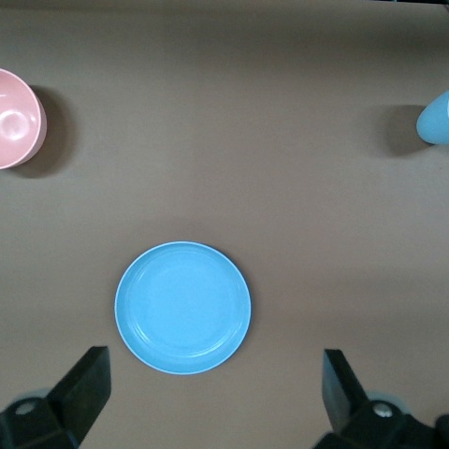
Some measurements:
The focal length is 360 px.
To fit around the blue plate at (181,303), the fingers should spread 7.8 in.
